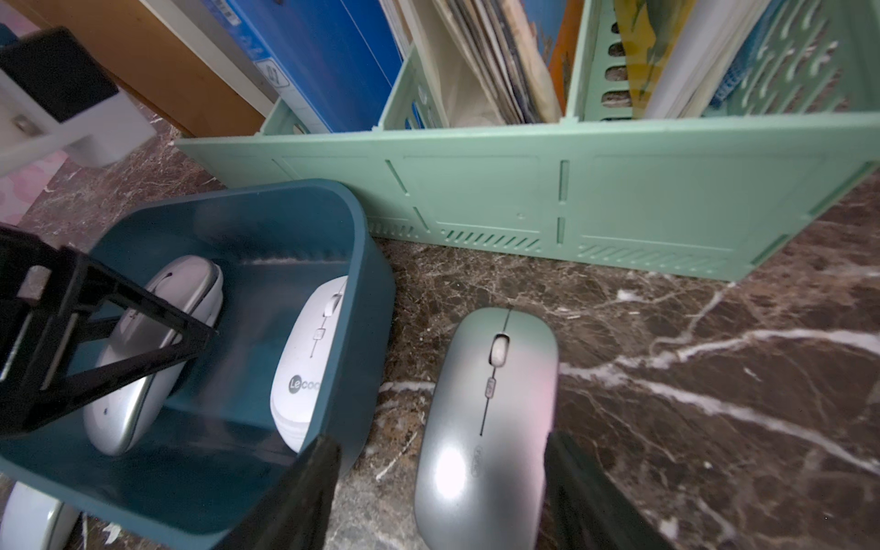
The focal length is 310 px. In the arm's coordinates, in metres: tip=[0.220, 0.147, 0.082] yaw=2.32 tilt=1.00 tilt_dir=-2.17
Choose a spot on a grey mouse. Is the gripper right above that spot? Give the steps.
Grey mouse: pixel (495, 390)
Going straight down, the gripper lands at: (473, 454)
Gap right in the image ~ 0.012 m
Gap up in the image ~ 0.024 m
Image right, in the arm's axes = (cos(yaw), sin(yaw)) = (cos(2.32), sin(2.32)) = (-0.681, 0.732)
Image up, in the arm's axes = (-sin(yaw), cos(yaw)) = (-0.732, -0.681)
Move = gap right * image right + gap up * image up = 0.012 * (-0.681, 0.732) + 0.024 * (-0.732, -0.681) = (-0.026, -0.008) m
Target = tip + move = (0.220, 0.147) + (-0.026, -0.008) = (0.194, 0.139) m
Length of the move = sqrt((-0.026)**2 + (-0.008)**2) = 0.027 m
Lined up (within 0.02 m)? 0.027 >= 0.02, so no
